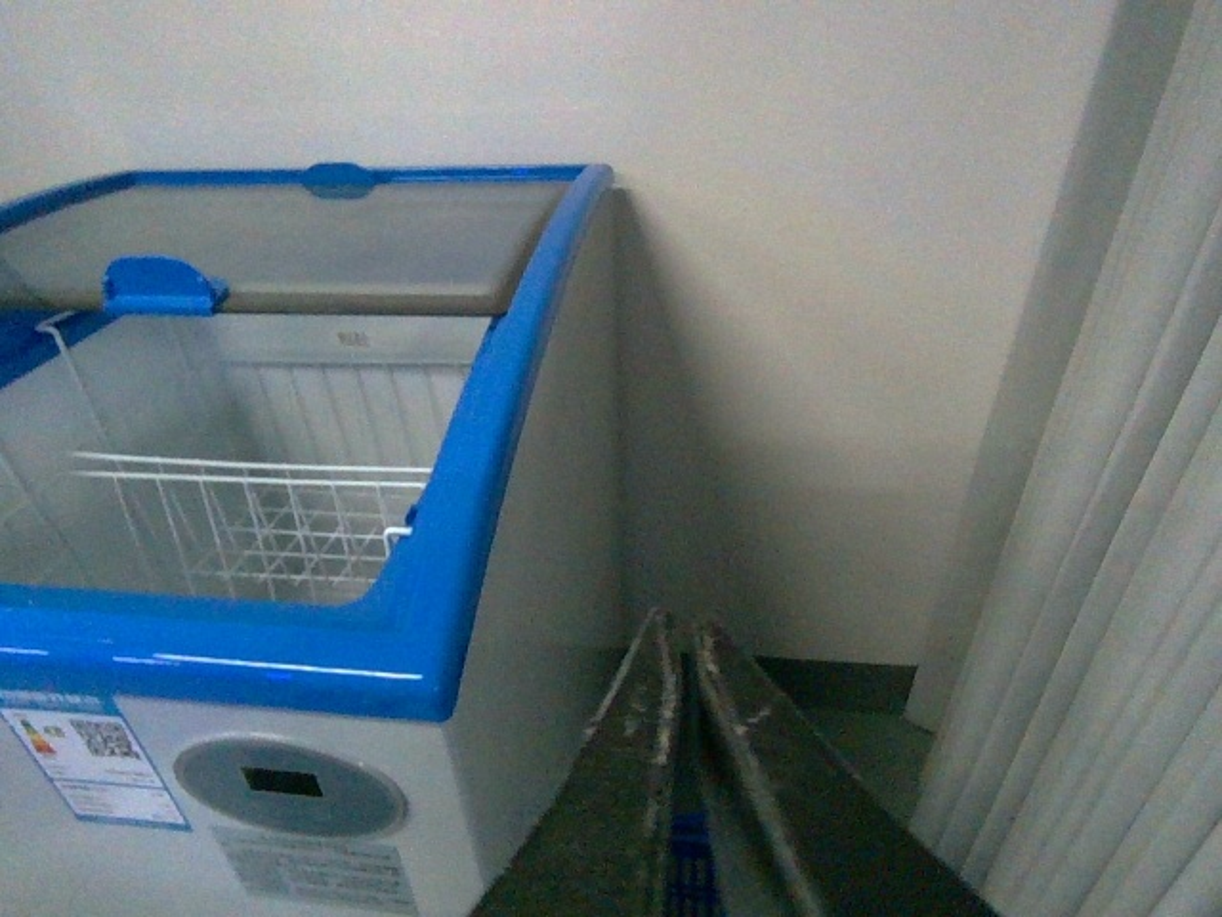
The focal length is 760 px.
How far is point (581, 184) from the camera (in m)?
0.684
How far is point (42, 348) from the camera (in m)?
0.673
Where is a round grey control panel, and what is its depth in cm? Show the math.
Position in the image: (289, 784)
Endpoints: (175, 760), (401, 817)
Apparent span = √((401 - 175)² + (817 - 760)²) = 233 px
True span ≈ 10.7 cm
Distance from the camera = focal length · true span / apparent span = 760 · 10.7 / 233 = 34.9 cm
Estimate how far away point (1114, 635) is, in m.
0.536
